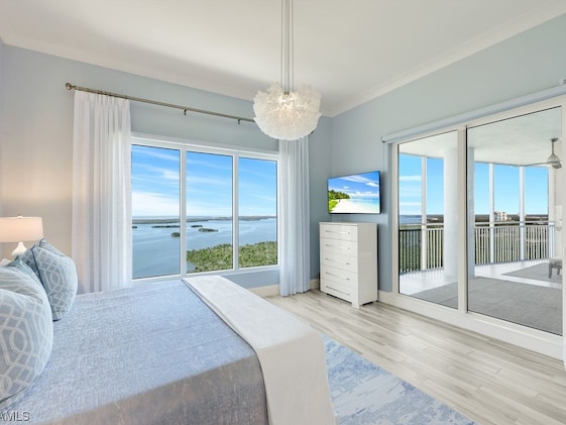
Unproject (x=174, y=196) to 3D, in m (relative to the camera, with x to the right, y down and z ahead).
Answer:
(-1.49, -0.22, 3.83)

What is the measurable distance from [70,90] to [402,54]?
3733mm

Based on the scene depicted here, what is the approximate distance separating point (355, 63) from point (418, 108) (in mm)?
971

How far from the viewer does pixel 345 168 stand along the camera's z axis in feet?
15.3

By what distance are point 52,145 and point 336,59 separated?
3.31 metres

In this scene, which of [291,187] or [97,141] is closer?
[97,141]

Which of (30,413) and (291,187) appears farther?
(291,187)

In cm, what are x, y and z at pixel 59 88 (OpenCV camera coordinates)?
(-245, -136, 306)

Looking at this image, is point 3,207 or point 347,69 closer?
point 3,207

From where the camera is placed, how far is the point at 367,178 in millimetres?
4124

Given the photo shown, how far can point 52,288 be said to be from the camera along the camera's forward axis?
5.74 ft

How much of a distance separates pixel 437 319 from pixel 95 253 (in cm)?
401

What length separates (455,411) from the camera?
1805mm

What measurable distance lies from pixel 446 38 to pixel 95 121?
386 centimetres

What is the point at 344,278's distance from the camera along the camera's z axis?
13.4 ft

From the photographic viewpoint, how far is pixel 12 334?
1.03m

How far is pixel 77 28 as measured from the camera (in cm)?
274

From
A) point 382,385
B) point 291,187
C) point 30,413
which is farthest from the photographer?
point 291,187

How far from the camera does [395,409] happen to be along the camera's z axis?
1.85 meters

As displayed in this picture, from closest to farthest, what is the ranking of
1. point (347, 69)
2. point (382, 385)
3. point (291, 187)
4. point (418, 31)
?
point (382, 385) < point (418, 31) < point (347, 69) < point (291, 187)

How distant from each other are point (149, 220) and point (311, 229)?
2.50m

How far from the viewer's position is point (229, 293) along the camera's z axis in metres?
2.17

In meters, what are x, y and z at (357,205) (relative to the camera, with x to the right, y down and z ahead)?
(1.15, -0.11, 4.30)
